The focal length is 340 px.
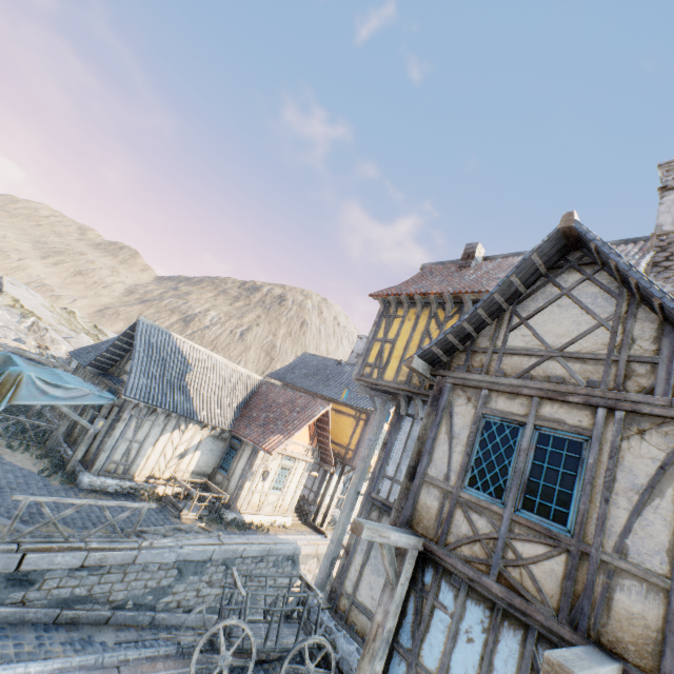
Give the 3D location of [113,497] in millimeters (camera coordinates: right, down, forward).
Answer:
(-8140, 5842, 12258)

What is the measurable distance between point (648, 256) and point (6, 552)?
16.1 meters

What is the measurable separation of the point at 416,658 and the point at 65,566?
28.1ft

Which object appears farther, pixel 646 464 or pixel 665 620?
pixel 646 464

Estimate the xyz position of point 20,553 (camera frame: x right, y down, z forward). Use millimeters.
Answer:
(-7186, 4914, 7652)

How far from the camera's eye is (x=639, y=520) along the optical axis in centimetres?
399

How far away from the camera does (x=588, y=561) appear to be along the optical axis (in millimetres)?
4137

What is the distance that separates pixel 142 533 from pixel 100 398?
16.9ft

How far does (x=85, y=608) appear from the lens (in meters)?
8.91

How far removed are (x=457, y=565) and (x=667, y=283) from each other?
305 inches

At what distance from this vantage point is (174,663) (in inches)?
248

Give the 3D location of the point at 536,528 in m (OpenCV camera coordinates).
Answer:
(2.75, 2.63, 4.64)

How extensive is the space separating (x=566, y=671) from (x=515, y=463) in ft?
8.82

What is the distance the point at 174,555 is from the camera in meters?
10.5

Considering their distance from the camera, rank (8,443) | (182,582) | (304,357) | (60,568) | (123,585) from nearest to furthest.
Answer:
(60,568) < (123,585) < (182,582) < (8,443) < (304,357)

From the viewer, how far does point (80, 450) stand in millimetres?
12516

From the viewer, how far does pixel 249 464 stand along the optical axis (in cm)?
1530

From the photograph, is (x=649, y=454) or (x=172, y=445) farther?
(x=172, y=445)

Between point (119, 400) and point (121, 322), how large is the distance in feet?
240

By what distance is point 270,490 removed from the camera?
16141mm

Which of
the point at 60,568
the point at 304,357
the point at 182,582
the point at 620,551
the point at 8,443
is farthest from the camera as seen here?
the point at 304,357

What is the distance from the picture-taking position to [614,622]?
12.3 ft

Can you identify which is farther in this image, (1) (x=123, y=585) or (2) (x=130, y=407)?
(2) (x=130, y=407)
